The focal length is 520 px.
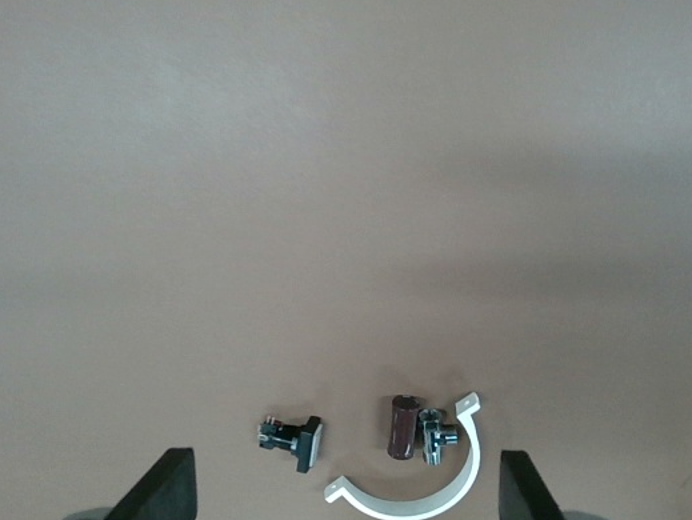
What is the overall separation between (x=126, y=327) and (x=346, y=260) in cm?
23.5

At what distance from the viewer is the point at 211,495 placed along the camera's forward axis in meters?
0.579

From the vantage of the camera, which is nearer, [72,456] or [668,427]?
[668,427]

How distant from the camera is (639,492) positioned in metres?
0.548

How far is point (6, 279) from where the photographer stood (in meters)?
0.529

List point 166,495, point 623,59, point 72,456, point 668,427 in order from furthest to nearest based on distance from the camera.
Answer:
point 72,456 → point 668,427 → point 623,59 → point 166,495

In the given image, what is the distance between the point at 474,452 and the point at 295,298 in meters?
0.247

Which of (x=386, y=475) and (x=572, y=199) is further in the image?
(x=386, y=475)

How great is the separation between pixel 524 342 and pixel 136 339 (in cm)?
39.5

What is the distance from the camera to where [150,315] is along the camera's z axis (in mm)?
530

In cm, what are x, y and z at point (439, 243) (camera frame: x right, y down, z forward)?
(9.0, -1.6, 49.2)

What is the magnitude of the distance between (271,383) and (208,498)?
0.165m

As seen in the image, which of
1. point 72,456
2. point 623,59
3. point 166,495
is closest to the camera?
point 166,495

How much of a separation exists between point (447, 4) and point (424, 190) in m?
0.157

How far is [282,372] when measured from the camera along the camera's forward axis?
0.536 m

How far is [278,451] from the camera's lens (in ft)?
1.836

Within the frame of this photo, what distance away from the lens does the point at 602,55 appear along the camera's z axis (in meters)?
0.442

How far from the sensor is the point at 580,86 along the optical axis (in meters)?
0.450

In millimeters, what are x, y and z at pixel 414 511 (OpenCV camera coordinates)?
(75, 278, 553)

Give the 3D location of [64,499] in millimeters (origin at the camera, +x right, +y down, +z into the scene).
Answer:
(-319, 272, 591)

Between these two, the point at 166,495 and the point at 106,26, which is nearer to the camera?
the point at 166,495

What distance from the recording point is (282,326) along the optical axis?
20.61 inches

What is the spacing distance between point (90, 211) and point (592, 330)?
0.505 meters
